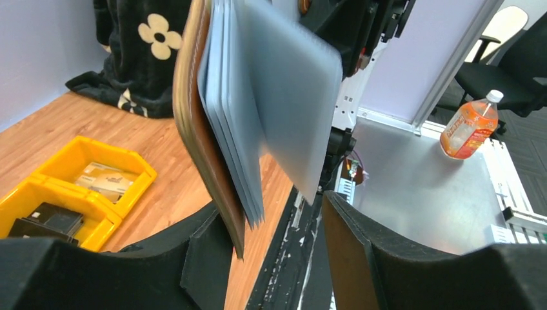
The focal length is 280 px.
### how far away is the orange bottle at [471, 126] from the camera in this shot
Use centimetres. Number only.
72.5

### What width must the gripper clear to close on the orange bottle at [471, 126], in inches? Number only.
3.9

